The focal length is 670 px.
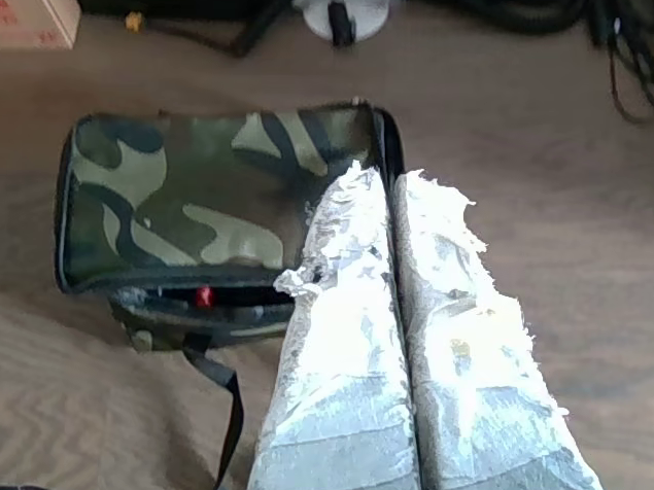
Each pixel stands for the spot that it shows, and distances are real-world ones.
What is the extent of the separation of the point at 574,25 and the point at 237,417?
2.265 feet

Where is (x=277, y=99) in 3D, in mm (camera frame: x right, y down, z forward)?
(-66, -193, 880)

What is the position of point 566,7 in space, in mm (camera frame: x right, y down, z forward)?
(332, -329, 915)

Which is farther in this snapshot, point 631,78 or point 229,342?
point 631,78

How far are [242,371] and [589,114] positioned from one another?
54.5cm

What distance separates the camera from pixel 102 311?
773mm

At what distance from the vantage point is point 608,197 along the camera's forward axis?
0.807 metres

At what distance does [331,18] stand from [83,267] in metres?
0.507

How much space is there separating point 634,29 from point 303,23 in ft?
1.490

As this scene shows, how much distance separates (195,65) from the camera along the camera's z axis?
913mm

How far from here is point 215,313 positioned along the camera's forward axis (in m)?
0.606

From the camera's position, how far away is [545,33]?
90.9 centimetres

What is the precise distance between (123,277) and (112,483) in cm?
24.2

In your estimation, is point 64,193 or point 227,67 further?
point 227,67

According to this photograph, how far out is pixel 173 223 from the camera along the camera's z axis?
2.029 feet

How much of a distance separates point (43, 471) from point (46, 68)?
539mm

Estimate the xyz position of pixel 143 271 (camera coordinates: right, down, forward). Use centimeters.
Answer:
(-16.6, 2.3, 60.2)

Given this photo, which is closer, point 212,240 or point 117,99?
point 212,240

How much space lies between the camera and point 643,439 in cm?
69.4

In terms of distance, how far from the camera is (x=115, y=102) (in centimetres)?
89.4

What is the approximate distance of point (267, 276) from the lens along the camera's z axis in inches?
23.68
